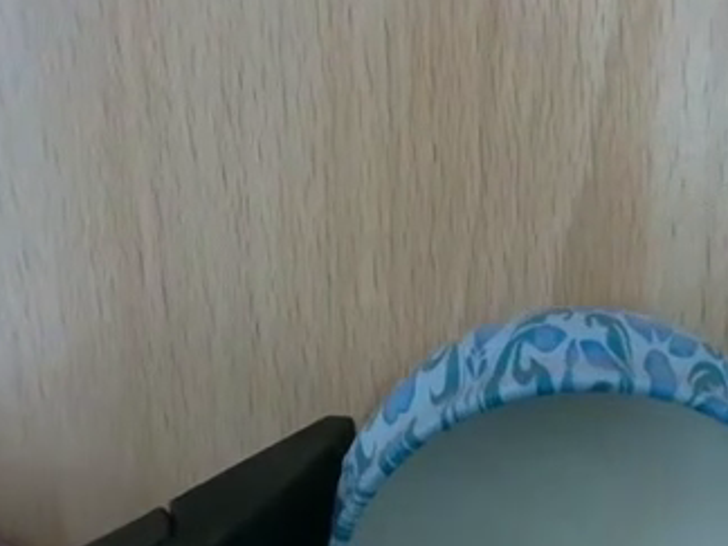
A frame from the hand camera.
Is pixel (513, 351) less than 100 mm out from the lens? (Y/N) Y
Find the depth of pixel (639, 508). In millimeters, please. 89
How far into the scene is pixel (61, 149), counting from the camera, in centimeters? 28.3
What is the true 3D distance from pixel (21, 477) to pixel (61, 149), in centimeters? 13.0
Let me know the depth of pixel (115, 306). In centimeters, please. 28.9
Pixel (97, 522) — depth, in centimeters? 30.6
